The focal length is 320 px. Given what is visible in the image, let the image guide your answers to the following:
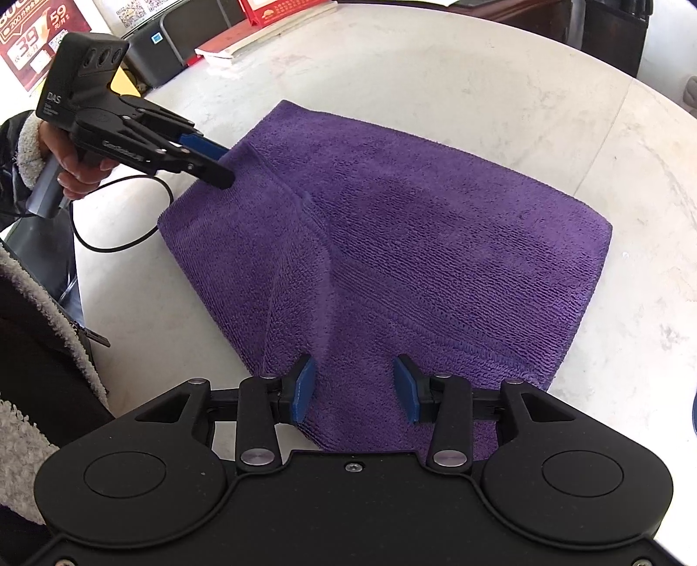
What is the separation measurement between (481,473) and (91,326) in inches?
14.05

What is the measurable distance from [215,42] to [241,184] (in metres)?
0.51

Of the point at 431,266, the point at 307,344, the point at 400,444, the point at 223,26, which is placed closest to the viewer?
the point at 400,444

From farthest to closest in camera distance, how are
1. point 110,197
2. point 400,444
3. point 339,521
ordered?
point 110,197, point 400,444, point 339,521

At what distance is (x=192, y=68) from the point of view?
0.54 meters

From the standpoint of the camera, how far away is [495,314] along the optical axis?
0.17 metres

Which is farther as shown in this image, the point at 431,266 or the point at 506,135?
the point at 506,135

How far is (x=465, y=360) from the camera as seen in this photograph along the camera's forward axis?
0.15 m

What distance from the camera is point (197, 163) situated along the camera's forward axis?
22.4 centimetres

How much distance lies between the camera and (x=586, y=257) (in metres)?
0.16

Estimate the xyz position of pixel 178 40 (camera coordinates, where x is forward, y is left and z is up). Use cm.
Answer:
(47.2, 37.7, 53.3)

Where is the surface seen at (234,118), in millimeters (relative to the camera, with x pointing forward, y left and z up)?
(345, 147, 209)

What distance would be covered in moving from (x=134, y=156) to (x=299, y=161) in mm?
138

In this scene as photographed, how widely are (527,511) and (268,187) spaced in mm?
264

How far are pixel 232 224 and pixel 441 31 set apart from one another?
1.343ft

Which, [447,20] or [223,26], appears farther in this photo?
[223,26]

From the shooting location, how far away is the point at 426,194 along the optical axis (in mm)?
213

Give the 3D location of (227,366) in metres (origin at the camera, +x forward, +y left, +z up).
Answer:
(0.195, 0.082, -0.051)

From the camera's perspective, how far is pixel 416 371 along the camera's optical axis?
110 mm

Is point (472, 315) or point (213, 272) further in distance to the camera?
point (213, 272)

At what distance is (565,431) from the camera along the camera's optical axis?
5.7 centimetres

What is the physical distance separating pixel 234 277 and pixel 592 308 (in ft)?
0.77

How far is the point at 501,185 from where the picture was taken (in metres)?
0.20
